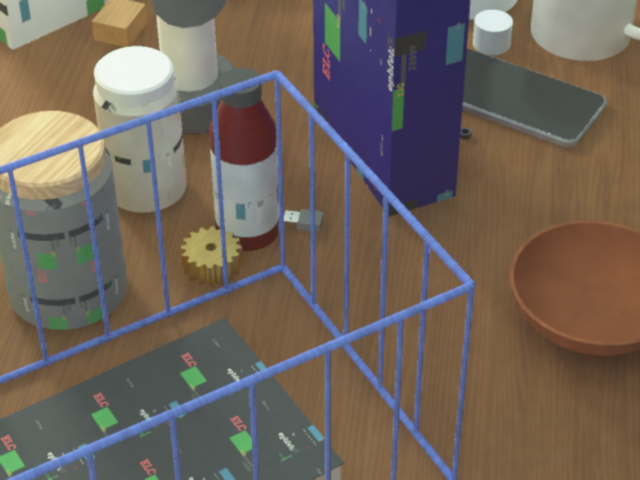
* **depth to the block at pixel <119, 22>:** 135.2 cm.
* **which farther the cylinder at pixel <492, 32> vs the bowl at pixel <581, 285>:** The cylinder.
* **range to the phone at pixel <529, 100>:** 128.8 cm.
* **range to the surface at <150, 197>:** 118.2 cm.
